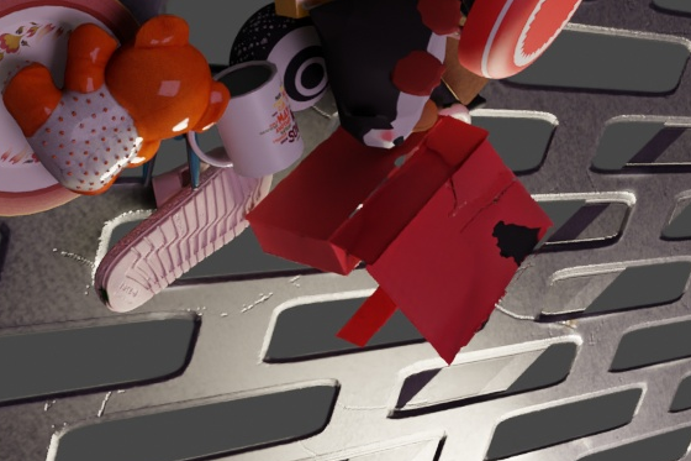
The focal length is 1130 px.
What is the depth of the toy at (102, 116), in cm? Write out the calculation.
Opposite edges: (32, 152), (199, 49)
Real span parallel to the image plane ~ 17.6 cm
Span in pixels = sqrt((199 - 32)**2 + (152 - 49)**2) = 196 px
Depth = focal length * real span / span in pixels = 1130 * 17.6 / 196 = 101.5 cm
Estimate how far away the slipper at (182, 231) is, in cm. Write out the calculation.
Opposite edges: (100, 297), (268, 175)
Real span parallel to the image plane ~ 21.2 cm
Span in pixels = sqrt((268 - 100)**2 + (297 - 175)**2) = 208 px
Depth = focal length * real span / span in pixels = 1130 * 21.2 / 208 = 115.2 cm
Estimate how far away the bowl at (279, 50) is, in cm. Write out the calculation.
Opposite edges: (241, 26), (327, 88)
Real span parallel to the image plane ~ 10.9 cm
Span in pixels = sqrt((327 - 241)**2 + (88 - 26)**2) = 106 px
Depth = focal length * real span / span in pixels = 1130 * 10.9 / 106 = 116.2 cm
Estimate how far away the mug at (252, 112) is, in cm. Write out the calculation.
Opposite edges: (252, 61), (253, 179)
Real span parallel to the image plane ~ 11.5 cm
Span in pixels = sqrt((253 - 252)**2 + (179 - 61)**2) = 118 px
Depth = focal length * real span / span in pixels = 1130 * 11.5 / 118 = 110.1 cm
